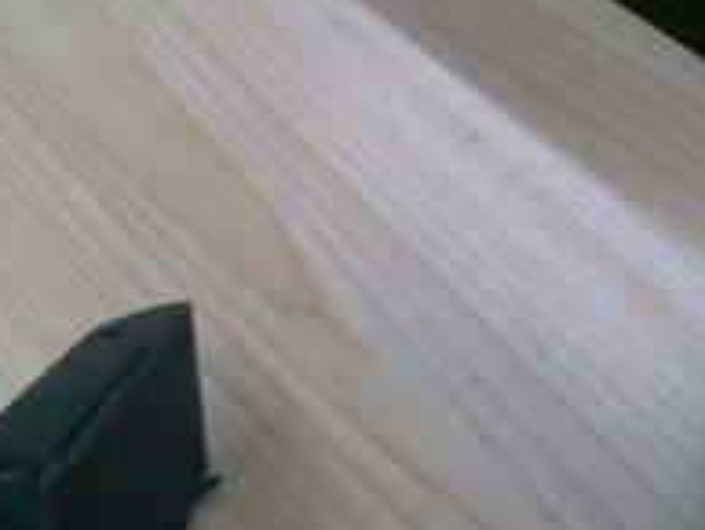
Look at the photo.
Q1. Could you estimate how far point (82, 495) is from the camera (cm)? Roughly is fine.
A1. Maybe 6cm.

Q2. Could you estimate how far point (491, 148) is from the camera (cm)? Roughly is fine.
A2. Maybe 13cm.

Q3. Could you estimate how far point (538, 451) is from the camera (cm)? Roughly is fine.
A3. Maybe 10cm.

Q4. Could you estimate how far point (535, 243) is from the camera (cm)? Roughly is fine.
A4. Maybe 12cm.

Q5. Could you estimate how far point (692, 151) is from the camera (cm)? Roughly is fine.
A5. Maybe 12cm.

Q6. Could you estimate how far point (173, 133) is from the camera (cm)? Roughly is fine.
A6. Maybe 13cm.

